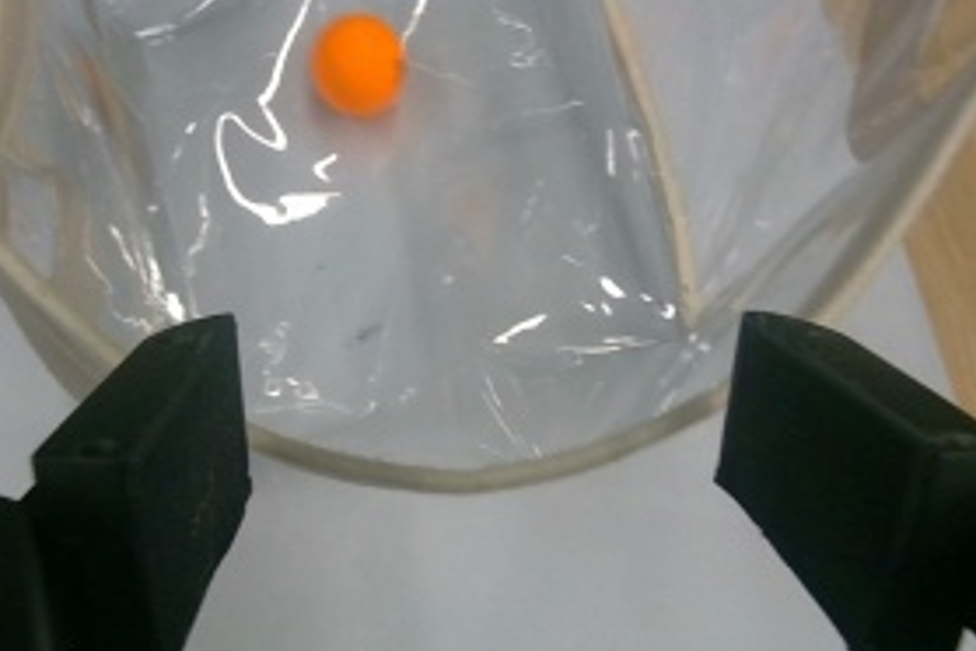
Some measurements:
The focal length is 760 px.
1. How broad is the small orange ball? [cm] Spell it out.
four centimetres
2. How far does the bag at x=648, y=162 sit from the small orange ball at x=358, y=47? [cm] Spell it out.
fourteen centimetres
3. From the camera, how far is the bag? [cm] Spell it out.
thirty-four centimetres
